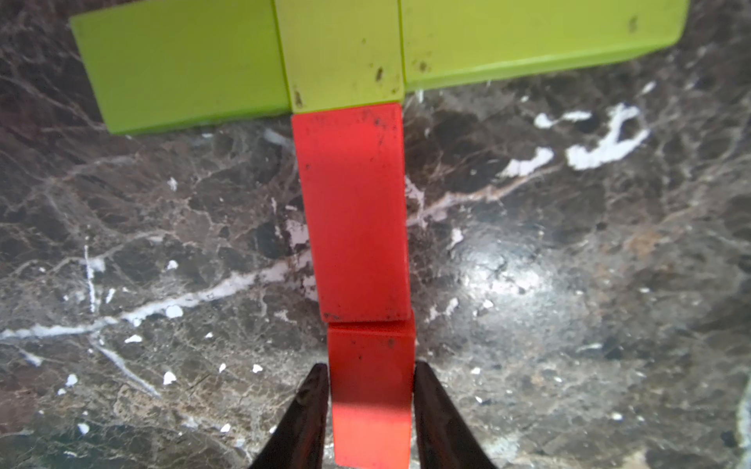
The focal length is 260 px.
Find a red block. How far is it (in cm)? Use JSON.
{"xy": [348, 142], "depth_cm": 7.1}
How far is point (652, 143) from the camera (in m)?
0.076
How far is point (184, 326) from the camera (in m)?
0.113
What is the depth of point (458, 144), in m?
0.081
